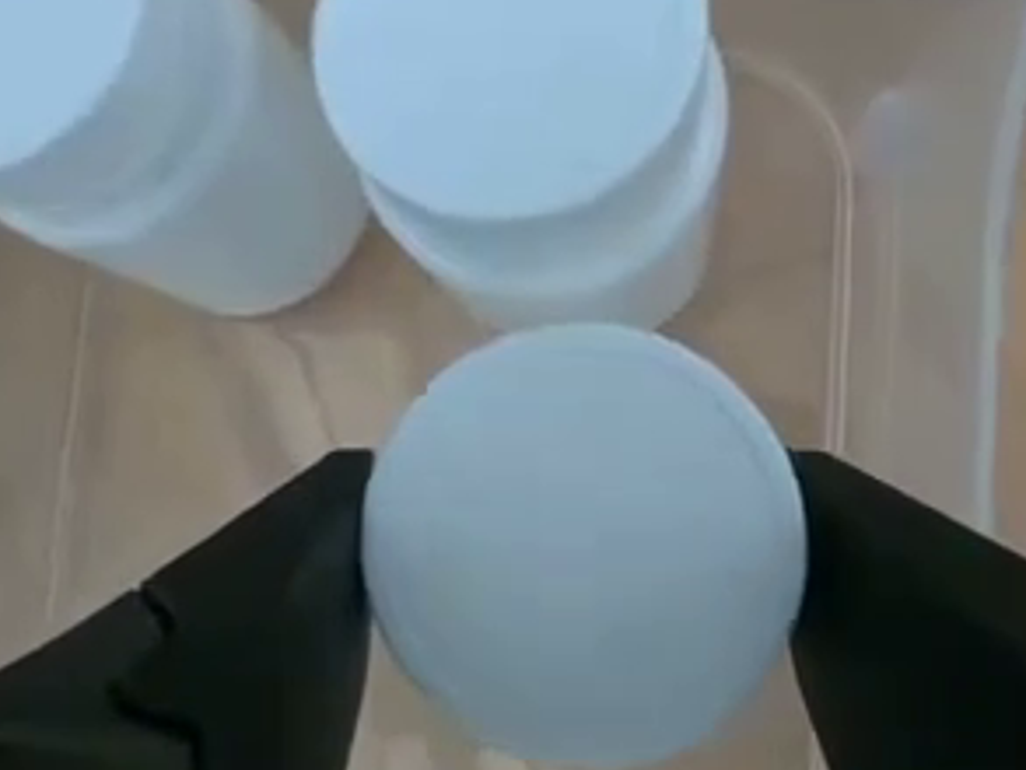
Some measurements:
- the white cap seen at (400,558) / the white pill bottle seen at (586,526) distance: 1.6 cm
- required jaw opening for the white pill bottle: 3.6 cm
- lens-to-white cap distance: 9.5 cm
